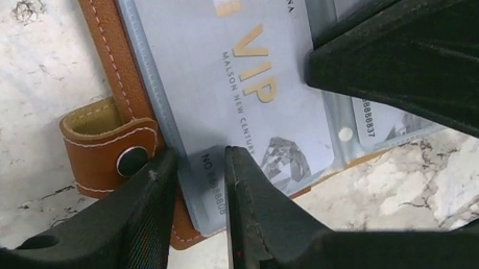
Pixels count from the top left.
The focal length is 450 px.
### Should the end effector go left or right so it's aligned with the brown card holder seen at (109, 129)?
My answer: left.

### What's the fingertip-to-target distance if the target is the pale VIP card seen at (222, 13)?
My estimate: 4.7 centimetres.

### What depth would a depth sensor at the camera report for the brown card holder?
Roughly 14.0 centimetres.

